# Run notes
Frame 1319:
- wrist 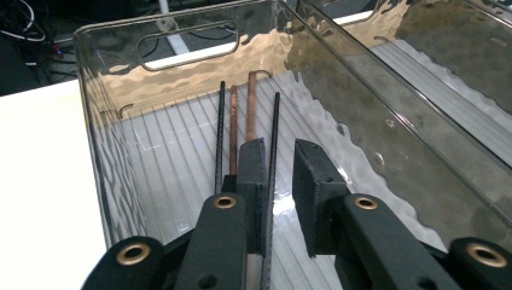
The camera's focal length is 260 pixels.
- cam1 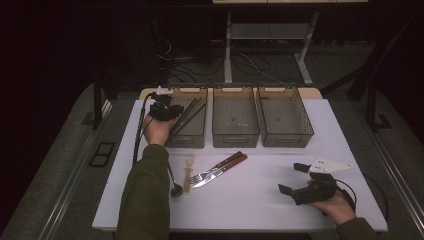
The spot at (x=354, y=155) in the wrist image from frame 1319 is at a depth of 0.19 m.
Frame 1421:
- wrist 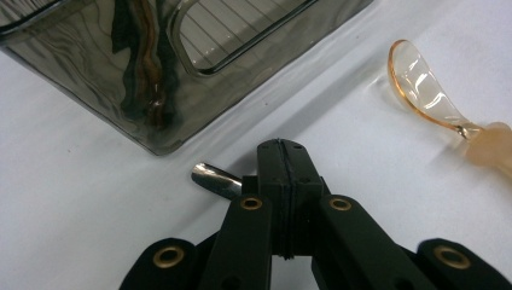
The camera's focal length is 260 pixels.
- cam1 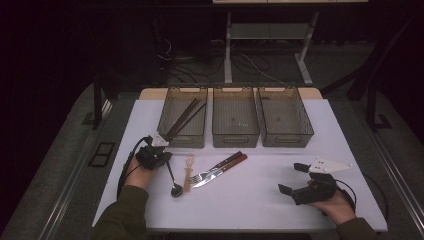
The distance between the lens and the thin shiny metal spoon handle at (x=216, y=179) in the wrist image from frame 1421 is 0.12 m.
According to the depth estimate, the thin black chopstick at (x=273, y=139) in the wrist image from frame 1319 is 0.22 m from the camera.
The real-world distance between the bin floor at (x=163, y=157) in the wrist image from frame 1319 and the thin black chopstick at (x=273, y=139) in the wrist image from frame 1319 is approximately 0.09 m.
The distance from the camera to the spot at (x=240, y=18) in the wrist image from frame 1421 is 0.15 m.
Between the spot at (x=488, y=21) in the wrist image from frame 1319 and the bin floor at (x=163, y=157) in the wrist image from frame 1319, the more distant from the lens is the spot at (x=488, y=21) in the wrist image from frame 1319.
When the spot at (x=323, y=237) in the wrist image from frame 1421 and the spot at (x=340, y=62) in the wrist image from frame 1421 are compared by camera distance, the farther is the spot at (x=340, y=62) in the wrist image from frame 1421.
